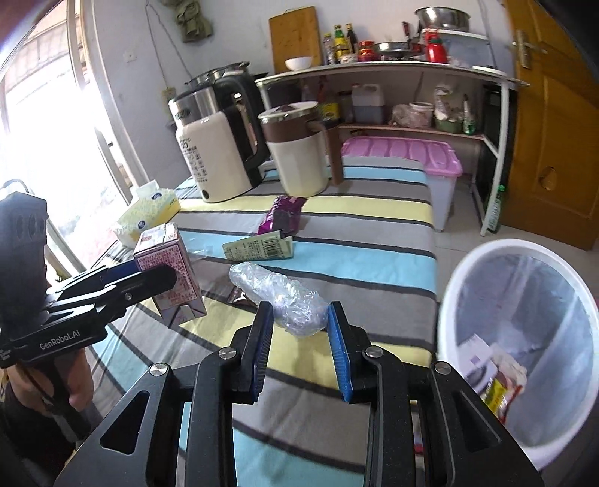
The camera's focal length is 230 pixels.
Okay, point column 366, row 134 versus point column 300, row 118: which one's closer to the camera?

Point column 300, row 118.

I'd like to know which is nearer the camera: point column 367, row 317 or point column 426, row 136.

Point column 367, row 317.

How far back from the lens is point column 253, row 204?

0.373 metres.

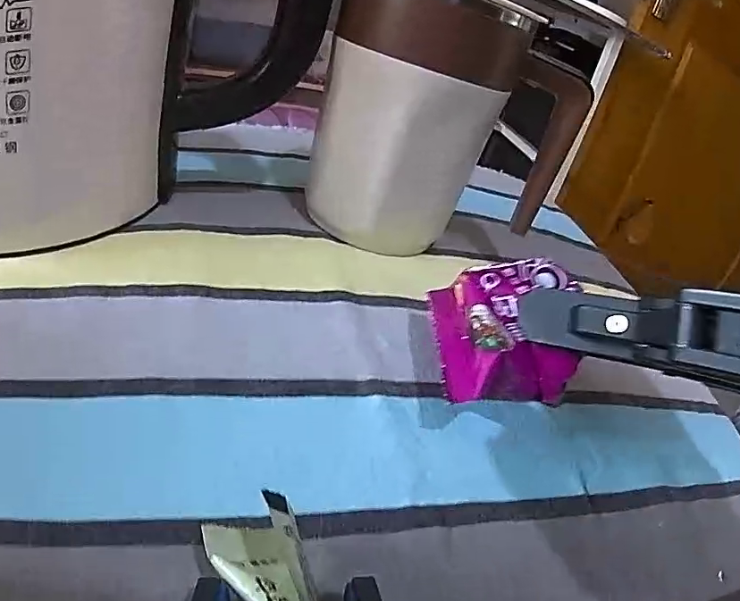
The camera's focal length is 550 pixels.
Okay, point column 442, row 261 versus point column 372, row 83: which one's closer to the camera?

Point column 372, row 83.

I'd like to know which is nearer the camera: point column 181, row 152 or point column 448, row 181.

Point column 448, row 181.

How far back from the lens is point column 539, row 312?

0.175 metres.

